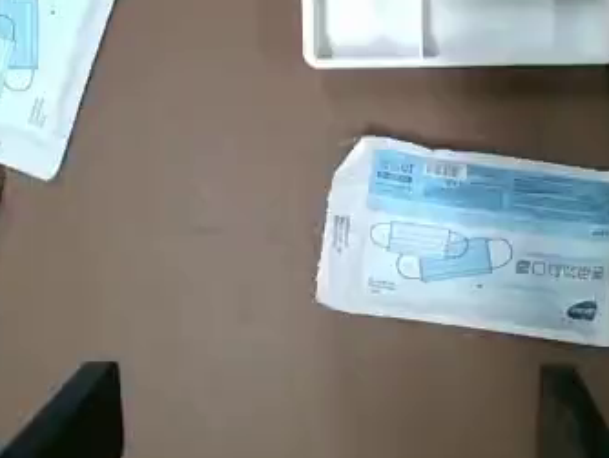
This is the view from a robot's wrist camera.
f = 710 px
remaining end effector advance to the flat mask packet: 400 millimeters.
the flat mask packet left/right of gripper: Right.
